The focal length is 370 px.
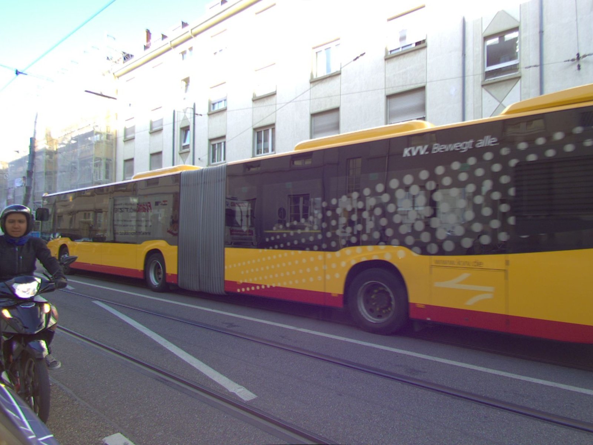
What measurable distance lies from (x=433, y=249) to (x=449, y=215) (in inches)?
34.0

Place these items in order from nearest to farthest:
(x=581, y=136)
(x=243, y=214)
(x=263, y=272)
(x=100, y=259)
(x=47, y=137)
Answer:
(x=581, y=136)
(x=263, y=272)
(x=243, y=214)
(x=100, y=259)
(x=47, y=137)

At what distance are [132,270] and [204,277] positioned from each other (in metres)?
2.99

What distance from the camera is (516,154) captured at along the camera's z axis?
13.7 ft

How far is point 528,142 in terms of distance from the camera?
13.3ft

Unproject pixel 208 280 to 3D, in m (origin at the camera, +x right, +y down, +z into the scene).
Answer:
(-1.80, 1.17, 7.70)

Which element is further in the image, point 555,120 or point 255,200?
point 255,200

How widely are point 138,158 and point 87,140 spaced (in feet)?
18.0

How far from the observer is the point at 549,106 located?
159 inches

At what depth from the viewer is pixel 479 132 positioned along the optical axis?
4.41 metres

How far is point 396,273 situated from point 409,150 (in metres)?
1.64

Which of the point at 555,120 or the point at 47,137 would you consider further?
the point at 47,137

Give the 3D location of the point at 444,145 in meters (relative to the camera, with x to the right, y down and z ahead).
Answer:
(1.92, -0.97, 4.72)

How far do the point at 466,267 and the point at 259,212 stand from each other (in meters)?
3.77

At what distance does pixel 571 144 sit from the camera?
379 cm

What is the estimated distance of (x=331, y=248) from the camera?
19.0ft

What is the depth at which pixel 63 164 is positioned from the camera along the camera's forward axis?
34.4 metres

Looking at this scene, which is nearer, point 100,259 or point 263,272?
point 263,272

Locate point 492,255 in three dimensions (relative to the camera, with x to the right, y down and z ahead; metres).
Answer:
(2.30, 0.38, 4.25)

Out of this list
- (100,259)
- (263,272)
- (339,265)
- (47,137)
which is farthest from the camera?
(47,137)

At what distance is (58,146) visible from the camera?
40811mm

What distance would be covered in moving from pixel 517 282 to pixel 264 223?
4.23 meters

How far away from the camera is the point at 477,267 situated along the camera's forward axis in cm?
440
